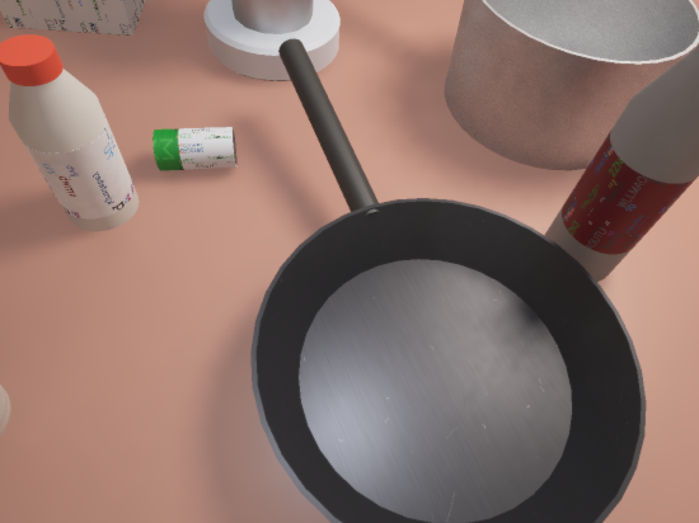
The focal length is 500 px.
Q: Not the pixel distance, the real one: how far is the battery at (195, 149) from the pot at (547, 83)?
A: 28.5 cm.
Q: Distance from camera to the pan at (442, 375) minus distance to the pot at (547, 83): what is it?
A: -5.9 cm.
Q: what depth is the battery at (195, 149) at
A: 40.8 cm.
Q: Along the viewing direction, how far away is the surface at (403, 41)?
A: 56.5 cm.
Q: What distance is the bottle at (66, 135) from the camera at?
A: 31.7 cm.
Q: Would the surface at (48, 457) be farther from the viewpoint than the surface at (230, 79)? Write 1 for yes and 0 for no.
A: 0
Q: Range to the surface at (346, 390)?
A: 32.7 cm.
